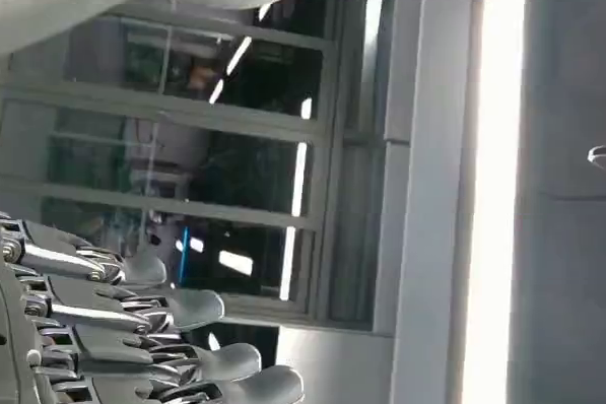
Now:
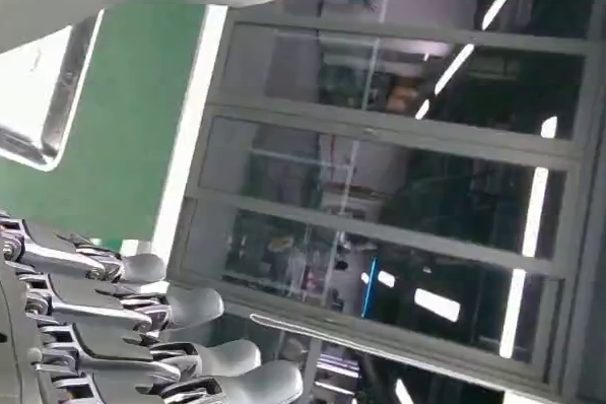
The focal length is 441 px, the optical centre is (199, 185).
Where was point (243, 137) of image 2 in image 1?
[42, 120]
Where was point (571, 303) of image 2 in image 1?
[323, 248]
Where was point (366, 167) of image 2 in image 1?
[171, 145]
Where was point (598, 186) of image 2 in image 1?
[337, 155]
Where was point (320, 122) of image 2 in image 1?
[118, 105]
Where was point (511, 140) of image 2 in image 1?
[277, 120]
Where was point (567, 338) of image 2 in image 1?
[321, 276]
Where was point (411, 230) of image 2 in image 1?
[206, 202]
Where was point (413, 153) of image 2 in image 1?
[204, 133]
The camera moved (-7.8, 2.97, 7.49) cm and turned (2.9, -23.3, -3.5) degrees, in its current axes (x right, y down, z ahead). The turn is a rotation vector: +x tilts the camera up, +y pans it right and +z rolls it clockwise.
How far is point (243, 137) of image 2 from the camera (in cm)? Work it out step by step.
Same point in image 1: (42, 120)
Lens distortion: small
Without the rotation = (42, 120) rotated by (-2.9, 23.3, 3.5) degrees = (231, 142)
Disparity in x = 231 - 243 = -12 px
Pixels from centre = 231 - 199 = 32 px
Depth = (focal length * move right - pixels from centre * move ahead) / disparity = (441 * (-7.8) - 32 * 7.49) / (-12) = (-3439.8 - 239.68) / (-12) = -3679.48 / (-12) = 306.6 cm
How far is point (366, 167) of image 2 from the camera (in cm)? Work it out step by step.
Same point in image 1: (171, 145)
Lens distortion: small
Without the rotation = (171, 145) rotated by (-2.9, 23.3, 3.5) degrees = (358, 170)
Disparity in x = 358 - 366 = -8 px, too small to triangulate
Depth by eye ≈ 290.2 cm
